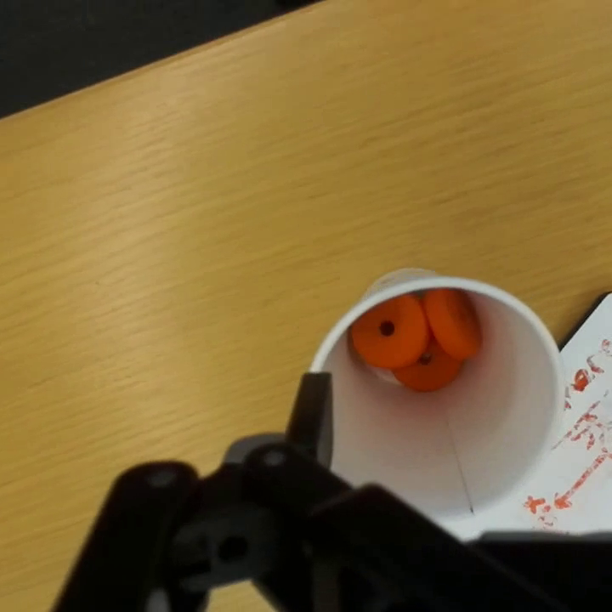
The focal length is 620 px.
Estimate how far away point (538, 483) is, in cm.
33.1
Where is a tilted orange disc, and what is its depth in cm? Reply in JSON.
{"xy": [456, 324], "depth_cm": 29.9}
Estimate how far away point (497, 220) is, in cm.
30.6
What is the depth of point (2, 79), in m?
1.274
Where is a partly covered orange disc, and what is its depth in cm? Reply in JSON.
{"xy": [427, 373], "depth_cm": 31.2}
